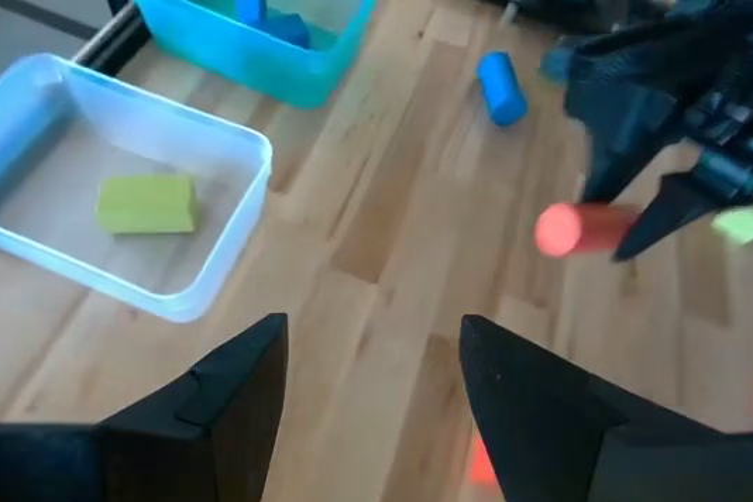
**How far laterally do the gripper fingers have to travel to be aligned with the teal bin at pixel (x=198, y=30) in millimeters?**
128 left

**What planar move lines the claw up with the blue bar block at pixel (x=504, y=98), no forward motion in millimeters?**
134 right, then 51 up

**Q: how far are the fingertips from the yellow-green block at pixel (x=147, y=202) in millimeters? Leave out the unit.**
252

**Estimate the camera's range to the blue bar block at pixel (x=504, y=98). Report lengths in millimeters. Leave out the unit.**
404

